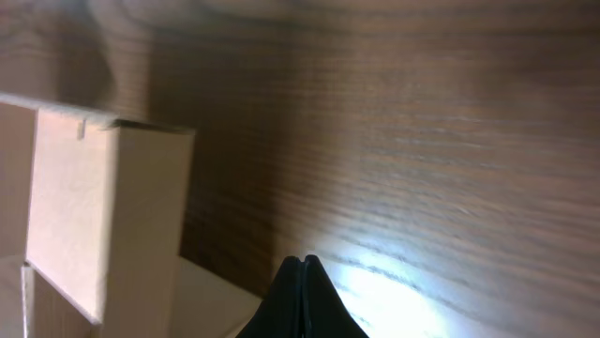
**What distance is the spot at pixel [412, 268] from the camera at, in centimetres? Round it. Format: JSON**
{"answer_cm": 18}

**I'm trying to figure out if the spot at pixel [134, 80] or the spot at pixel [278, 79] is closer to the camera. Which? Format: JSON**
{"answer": "spot at pixel [278, 79]"}

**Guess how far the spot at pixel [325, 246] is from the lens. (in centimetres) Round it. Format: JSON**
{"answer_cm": 21}

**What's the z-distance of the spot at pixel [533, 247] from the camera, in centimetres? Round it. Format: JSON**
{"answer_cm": 15}

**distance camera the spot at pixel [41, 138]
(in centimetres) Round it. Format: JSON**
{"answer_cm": 23}

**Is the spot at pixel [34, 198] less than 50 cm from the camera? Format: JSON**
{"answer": true}

